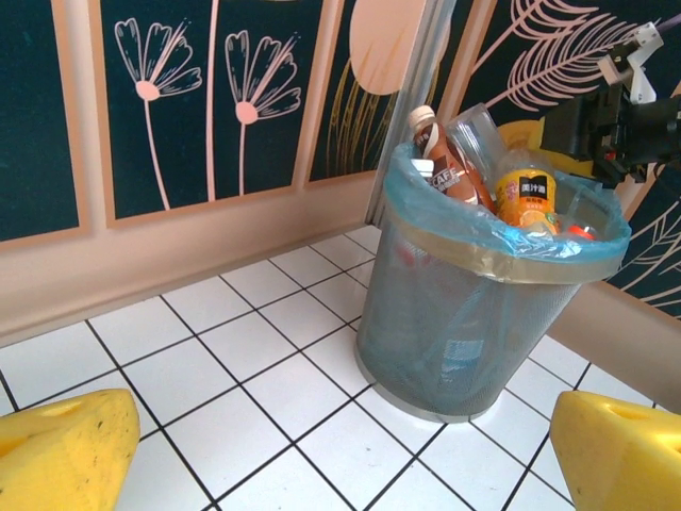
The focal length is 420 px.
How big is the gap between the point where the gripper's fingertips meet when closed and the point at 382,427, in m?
0.447

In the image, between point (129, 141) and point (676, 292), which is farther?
point (676, 292)

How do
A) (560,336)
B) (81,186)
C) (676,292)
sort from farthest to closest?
(560,336) > (676,292) > (81,186)

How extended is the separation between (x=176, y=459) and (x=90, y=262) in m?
0.289

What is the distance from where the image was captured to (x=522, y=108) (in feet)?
2.414

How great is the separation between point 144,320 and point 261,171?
0.959ft

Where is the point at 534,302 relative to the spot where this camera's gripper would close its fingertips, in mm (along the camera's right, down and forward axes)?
(190, 10, 315)

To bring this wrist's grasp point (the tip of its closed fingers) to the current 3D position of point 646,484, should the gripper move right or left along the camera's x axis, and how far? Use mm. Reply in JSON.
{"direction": "right", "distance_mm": 48}

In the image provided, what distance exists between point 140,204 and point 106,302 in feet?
0.477

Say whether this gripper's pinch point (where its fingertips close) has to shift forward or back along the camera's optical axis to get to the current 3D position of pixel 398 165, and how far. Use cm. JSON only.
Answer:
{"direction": "forward", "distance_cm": 34.2}

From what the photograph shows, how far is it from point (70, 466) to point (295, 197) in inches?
28.69

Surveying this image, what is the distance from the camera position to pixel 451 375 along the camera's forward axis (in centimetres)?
48.0

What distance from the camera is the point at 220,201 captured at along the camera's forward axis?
2.168 ft

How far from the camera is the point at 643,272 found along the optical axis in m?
0.677

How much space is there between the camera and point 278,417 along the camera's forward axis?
485 mm

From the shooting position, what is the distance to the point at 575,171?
1.520 feet

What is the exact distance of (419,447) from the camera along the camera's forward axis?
1.612ft

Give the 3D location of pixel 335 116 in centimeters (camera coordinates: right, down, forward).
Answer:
(-0.5, -25.2, 75.1)

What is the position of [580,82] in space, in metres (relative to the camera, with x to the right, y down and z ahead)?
(0.389, -0.282, 0.670)

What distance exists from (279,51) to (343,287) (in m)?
0.380

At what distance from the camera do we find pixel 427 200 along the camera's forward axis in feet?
1.288

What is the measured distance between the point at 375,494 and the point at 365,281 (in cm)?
38.0

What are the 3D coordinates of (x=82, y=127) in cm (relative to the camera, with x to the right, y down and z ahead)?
(-28.5, -14.6, 46.5)

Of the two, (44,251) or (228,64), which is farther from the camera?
(228,64)

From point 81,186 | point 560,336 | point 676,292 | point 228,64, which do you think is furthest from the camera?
point 560,336

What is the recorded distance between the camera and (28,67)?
0.404 metres
